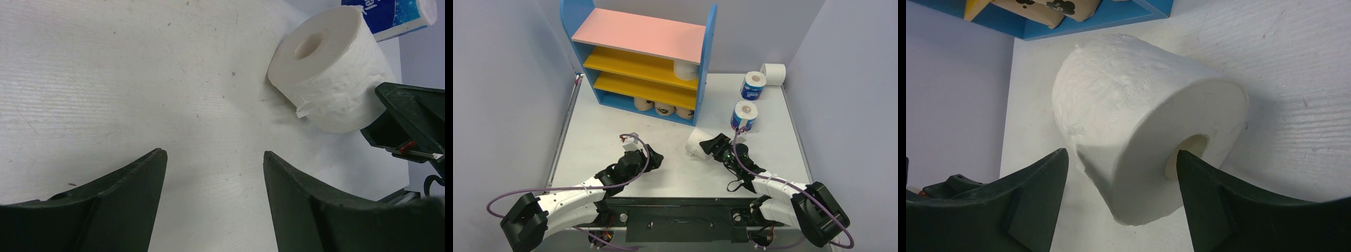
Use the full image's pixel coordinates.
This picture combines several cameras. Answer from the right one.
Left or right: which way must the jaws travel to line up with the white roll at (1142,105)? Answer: Right, I think.
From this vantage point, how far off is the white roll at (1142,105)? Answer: Roughly 10 cm.
